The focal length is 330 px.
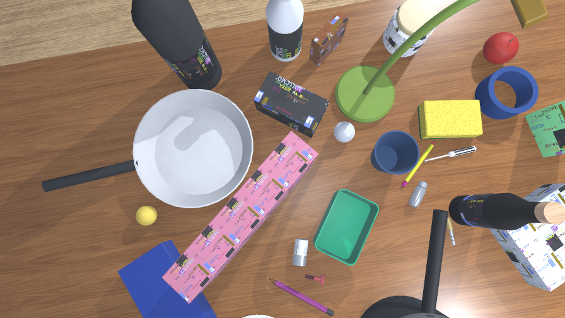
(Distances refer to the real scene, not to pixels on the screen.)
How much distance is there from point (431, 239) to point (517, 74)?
0.400 m

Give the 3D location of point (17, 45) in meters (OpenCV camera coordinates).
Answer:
(-1.254, -0.535, 1.547)

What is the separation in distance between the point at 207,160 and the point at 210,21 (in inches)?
43.10

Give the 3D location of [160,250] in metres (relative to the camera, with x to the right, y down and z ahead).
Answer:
(-0.229, 0.171, 0.613)

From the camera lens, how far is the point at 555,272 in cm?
58.8

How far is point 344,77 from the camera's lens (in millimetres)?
689

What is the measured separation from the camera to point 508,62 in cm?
70.5

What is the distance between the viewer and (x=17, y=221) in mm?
679

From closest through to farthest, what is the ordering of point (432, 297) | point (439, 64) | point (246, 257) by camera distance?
point (432, 297) < point (246, 257) < point (439, 64)

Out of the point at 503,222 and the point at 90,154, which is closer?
the point at 503,222

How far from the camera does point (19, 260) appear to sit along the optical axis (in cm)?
66.8

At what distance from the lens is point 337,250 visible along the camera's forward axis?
65.4 centimetres

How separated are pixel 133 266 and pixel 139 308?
0.076 meters

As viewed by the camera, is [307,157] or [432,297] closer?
[307,157]

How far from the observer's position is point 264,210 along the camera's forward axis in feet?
1.578

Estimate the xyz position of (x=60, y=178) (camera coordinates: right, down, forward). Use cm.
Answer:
(-42.2, 3.7, 62.1)

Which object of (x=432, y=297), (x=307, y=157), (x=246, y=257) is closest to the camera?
(x=307, y=157)

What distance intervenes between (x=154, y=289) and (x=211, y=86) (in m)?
0.414

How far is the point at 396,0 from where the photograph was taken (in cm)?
73.0

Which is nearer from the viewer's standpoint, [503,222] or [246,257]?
[503,222]

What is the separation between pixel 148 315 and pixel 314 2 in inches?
57.11

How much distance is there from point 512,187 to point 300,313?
499 mm

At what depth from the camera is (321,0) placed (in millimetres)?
1546
